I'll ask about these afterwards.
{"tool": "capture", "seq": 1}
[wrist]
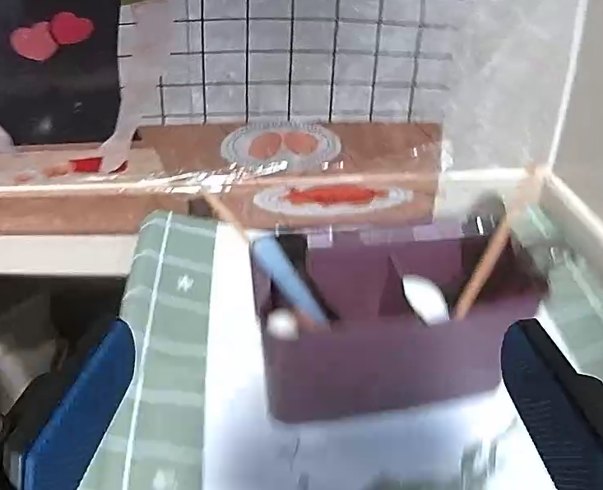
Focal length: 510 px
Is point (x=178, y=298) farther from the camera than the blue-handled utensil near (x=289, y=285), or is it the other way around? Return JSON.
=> {"value": "point (x=178, y=298)"}
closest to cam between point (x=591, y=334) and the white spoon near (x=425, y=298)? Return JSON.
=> {"value": "white spoon near (x=425, y=298)"}
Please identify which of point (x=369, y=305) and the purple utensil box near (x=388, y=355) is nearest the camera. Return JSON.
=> {"value": "purple utensil box near (x=388, y=355)"}
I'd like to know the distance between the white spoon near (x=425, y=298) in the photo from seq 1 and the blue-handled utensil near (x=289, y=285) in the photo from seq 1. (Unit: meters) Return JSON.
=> {"value_m": 0.087}
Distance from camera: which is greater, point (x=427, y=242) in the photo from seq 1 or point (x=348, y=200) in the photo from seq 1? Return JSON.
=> {"value": "point (x=348, y=200) in the photo from seq 1"}
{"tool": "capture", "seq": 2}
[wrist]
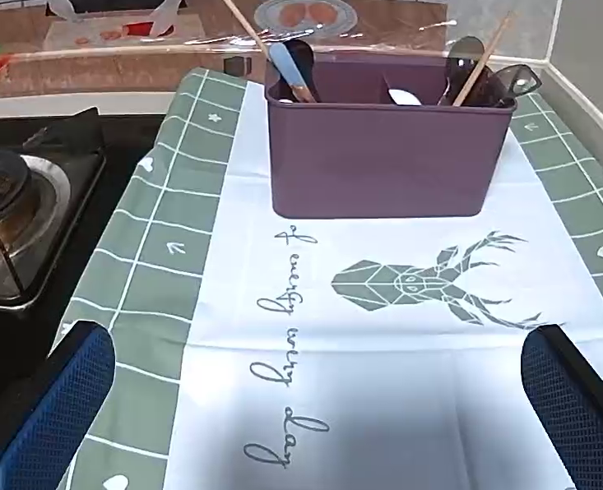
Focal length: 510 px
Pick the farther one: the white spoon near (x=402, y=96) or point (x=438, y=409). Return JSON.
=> {"value": "white spoon near (x=402, y=96)"}
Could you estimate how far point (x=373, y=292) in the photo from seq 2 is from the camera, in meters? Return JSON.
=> {"value_m": 0.352}
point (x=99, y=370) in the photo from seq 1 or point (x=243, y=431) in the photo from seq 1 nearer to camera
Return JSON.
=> {"value": "point (x=99, y=370) in the photo from seq 1"}
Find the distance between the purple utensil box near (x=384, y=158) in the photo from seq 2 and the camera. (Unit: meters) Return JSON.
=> {"value_m": 0.375}
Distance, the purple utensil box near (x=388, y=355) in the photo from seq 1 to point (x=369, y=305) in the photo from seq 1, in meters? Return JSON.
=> {"value_m": 0.066}
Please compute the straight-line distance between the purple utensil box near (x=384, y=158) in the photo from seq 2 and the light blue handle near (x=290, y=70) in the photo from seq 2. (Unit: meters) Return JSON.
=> {"value_m": 0.101}
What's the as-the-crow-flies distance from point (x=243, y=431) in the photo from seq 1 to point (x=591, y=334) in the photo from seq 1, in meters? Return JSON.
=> {"value_m": 0.305}
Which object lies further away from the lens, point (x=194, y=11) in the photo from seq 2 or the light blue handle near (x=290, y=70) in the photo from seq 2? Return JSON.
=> {"value": "point (x=194, y=11) in the photo from seq 2"}
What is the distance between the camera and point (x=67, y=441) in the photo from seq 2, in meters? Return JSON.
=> {"value_m": 0.085}
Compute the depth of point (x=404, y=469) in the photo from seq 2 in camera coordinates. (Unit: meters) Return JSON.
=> {"value_m": 0.250}
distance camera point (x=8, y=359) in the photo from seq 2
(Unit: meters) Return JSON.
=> {"value_m": 0.282}
